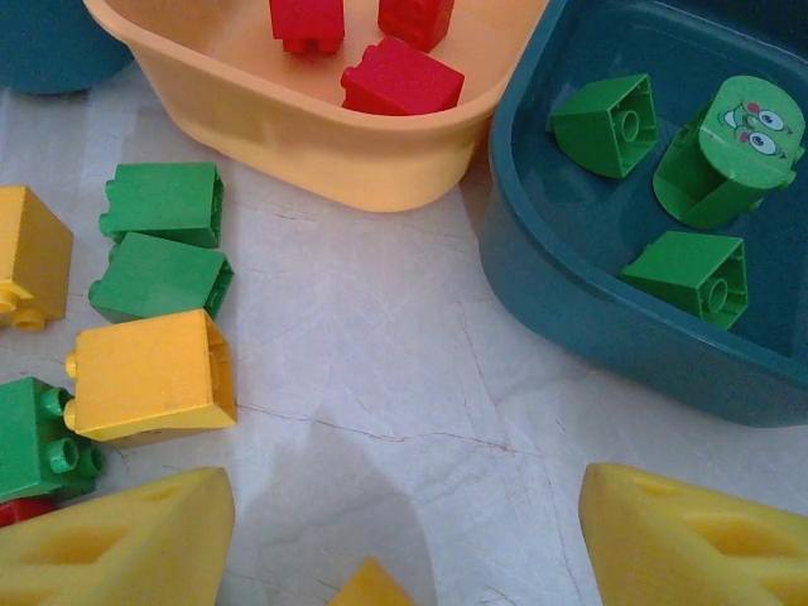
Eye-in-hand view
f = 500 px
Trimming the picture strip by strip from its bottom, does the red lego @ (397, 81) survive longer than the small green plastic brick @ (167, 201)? yes
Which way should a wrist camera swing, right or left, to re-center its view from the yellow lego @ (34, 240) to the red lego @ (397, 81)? right
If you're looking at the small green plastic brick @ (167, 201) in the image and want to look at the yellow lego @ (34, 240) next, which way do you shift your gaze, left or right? left
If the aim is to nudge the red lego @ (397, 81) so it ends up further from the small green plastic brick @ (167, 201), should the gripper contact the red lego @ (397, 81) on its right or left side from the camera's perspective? left
